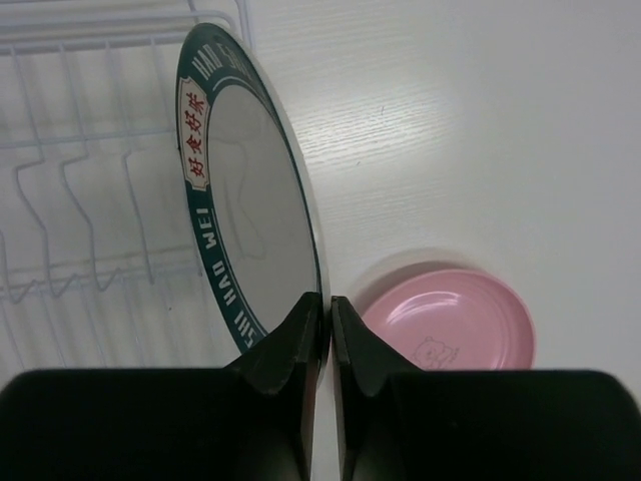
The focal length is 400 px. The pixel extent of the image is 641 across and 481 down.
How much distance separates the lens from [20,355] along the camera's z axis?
33.1cm

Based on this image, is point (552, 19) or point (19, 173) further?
point (552, 19)

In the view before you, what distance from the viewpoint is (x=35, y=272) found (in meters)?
0.32

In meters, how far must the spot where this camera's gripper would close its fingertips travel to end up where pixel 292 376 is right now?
0.07

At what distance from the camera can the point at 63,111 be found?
0.946 ft

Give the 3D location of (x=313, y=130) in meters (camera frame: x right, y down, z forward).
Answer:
(-0.011, -0.094, 0.322)

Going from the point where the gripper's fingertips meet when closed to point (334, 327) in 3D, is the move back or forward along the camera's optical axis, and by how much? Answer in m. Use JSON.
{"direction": "back", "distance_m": 0.032}

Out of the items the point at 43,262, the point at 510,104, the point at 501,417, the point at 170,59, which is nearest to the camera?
the point at 501,417

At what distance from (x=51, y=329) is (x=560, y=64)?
19.41 inches

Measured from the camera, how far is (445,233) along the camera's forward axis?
366mm

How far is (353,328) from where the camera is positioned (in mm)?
106

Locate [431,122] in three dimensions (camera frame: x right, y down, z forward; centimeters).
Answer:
(8.9, -10.5, 33.7)

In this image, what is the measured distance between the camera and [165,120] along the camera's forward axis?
0.30 meters

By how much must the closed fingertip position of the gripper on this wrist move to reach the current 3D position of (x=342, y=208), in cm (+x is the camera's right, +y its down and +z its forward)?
(1.5, -5.3, 19.4)

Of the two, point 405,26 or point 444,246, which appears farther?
point 444,246

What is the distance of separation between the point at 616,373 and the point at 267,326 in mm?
442

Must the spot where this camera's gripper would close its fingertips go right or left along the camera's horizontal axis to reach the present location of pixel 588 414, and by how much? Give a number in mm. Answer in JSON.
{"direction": "right", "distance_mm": 24}

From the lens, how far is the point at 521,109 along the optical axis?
0.35 m

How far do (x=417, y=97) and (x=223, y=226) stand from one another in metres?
0.20

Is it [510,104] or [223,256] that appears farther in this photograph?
[510,104]

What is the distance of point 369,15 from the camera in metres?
0.31

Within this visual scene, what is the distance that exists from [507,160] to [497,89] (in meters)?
0.06

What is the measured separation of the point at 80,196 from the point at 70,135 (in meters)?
0.05

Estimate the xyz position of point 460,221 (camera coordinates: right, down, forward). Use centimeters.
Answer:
(12.3, -2.2, 36.5)

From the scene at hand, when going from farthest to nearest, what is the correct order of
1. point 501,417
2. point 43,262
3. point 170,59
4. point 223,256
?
1. point 43,262
2. point 170,59
3. point 223,256
4. point 501,417

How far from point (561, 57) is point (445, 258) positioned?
7.97 inches

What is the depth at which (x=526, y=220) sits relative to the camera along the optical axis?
377 mm
